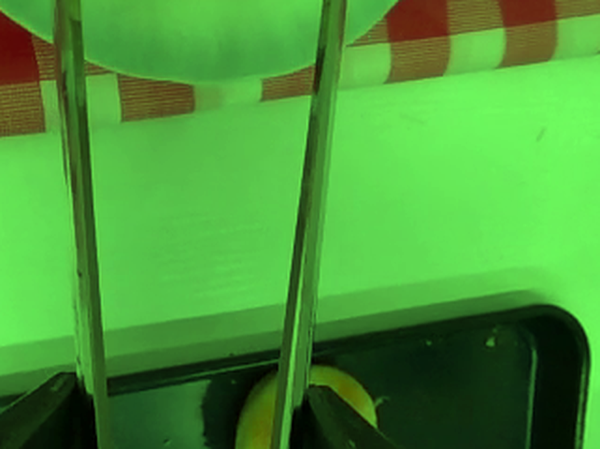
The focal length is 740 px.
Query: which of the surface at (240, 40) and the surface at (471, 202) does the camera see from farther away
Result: the surface at (471, 202)
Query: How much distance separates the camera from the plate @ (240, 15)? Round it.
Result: ~10 inches
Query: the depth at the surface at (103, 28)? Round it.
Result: ~9 inches
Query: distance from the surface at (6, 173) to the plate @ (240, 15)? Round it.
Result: ~4 inches
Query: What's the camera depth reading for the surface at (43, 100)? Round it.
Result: ~10 inches
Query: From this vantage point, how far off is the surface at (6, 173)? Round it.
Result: ~11 inches
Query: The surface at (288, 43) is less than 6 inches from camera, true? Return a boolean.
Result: false
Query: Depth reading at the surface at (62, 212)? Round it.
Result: ~11 inches
